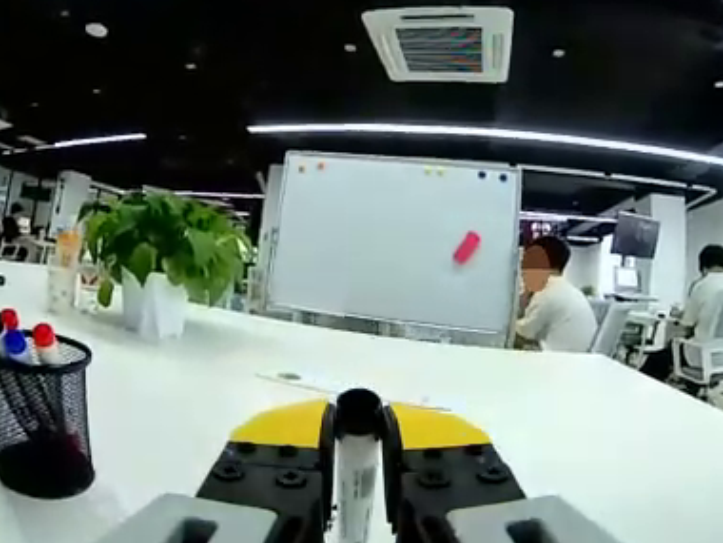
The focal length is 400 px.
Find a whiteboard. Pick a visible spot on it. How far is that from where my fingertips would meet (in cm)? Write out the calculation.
Where the fingertips would meet: at (376, 387), depth ≈ 12.8 cm
Whiteboard: at (375, 225), depth ≈ 145.1 cm
Ahead = object depth - fingertip depth = 145.1 - 12.8 = 132.3 cm
Right of the fingertips ≈ 10.5 cm
Down from the fingertips ≈ -4.9 cm
Distance = √(ahead² + right² + down²) = √(132.3² + 10.5² + (-4.9)²) = 132.8 cm
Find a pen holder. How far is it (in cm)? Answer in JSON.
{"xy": [33, 401], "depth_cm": 16.6}
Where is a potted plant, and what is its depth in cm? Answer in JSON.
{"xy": [158, 244], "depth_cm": 68.2}
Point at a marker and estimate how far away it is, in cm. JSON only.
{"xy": [358, 406], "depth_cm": 11.0}
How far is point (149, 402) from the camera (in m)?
0.380
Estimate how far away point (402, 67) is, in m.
2.854
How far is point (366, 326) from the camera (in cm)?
145.4
